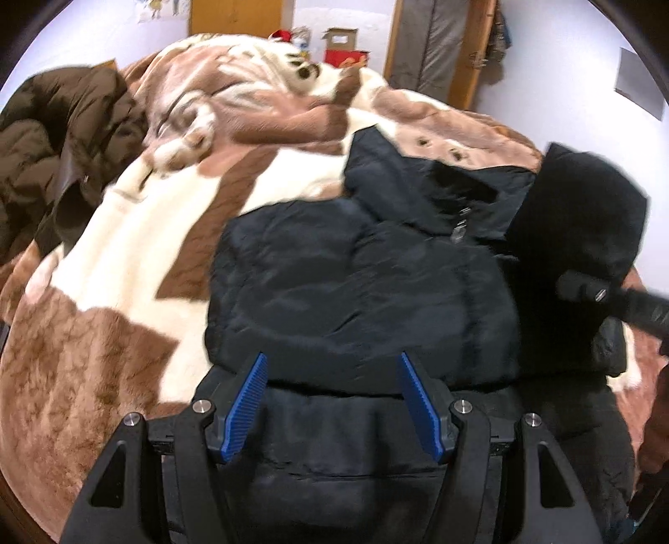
Q1. Is it more than 10 cm from the camera to the large dark navy padded jacket at (359, 277)?
A1. yes

Q2. distance camera the spot at pixel (397, 117)
Measure in cm. Round it. Reply in plain English.
A2. That's 59 cm.

Q3. Please report the distance between the lens and the spot at pixel (210, 431). Measure in cm. Round it. Reply in plain English.
A3. 6 cm, roughly.

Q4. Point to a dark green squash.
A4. I can't find the dark green squash in this picture.

